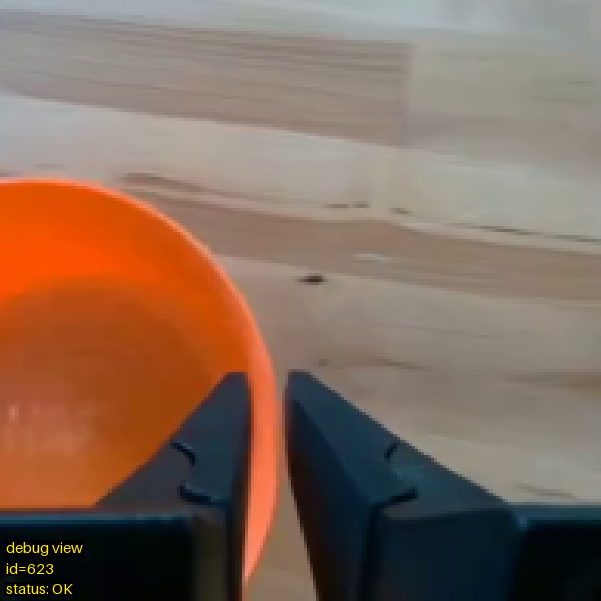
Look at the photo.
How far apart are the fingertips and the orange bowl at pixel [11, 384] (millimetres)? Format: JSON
{"estimate_mm": 79}
